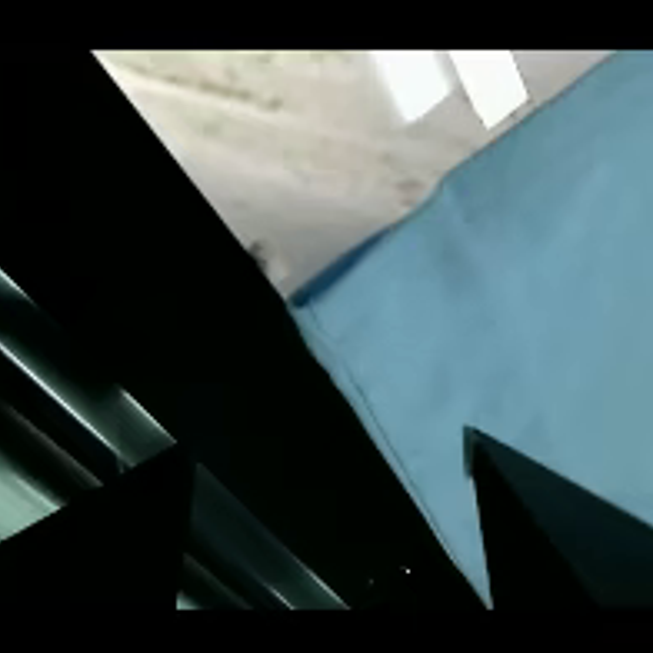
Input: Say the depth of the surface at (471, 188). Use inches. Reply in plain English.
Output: The camera is 8.4 inches from the surface at (471, 188).
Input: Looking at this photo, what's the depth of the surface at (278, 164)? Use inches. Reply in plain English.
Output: 7.5 inches, roughly.
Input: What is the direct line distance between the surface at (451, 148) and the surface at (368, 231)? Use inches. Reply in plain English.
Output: ~1.2 inches
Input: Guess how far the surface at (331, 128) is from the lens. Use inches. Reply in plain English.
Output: The surface at (331, 128) sits about 7.6 inches away.
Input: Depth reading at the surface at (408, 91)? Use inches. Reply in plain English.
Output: Depth: 7.8 inches.
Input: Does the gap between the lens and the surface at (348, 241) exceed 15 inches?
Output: no
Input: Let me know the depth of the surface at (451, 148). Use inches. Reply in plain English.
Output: About 8.1 inches.
